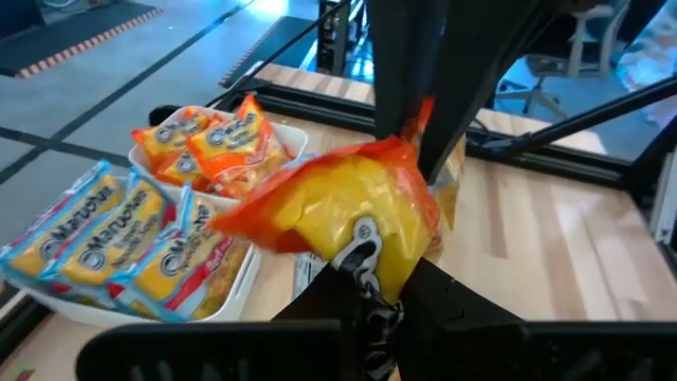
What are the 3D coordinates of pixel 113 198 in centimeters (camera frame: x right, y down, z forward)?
(-24.0, 0.5, 35.7)

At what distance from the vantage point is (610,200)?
1.881 ft

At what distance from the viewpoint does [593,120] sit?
1.734ft

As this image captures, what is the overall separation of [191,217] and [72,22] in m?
3.58

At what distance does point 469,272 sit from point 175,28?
3.45m

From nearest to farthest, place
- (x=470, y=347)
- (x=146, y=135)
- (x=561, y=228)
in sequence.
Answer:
(x=470, y=347)
(x=146, y=135)
(x=561, y=228)

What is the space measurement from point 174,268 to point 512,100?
261.9 cm

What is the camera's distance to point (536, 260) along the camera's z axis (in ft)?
1.53

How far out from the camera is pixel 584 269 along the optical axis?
0.46 m

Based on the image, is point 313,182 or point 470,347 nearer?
point 470,347

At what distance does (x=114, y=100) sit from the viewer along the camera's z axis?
6.993 feet

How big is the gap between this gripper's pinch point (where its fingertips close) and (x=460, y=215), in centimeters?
44.0

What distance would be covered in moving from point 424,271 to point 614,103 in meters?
0.60

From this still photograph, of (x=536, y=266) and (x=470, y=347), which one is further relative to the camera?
(x=536, y=266)

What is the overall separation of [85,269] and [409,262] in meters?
0.33

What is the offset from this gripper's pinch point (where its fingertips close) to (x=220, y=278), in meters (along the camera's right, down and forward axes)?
(-0.133, 0.067, 0.237)

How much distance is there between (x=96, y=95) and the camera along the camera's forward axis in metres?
2.14

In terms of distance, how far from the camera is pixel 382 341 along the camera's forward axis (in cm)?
7.6

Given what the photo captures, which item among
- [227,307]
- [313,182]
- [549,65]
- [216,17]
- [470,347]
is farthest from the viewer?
[216,17]

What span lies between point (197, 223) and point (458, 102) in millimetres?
303

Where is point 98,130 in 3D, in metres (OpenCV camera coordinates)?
(-1.357, -0.353, 1.891)

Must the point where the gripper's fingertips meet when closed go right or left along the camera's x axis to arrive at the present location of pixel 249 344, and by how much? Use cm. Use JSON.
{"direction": "left", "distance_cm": 2.0}

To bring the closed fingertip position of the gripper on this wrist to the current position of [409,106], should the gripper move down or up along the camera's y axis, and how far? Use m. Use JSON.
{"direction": "up", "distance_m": 0.046}

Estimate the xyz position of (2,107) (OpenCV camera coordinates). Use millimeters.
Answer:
(-1955, -498, 1955)

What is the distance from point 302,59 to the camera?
2.79 metres

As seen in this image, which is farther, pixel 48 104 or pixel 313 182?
pixel 48 104

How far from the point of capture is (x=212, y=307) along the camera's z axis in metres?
0.33
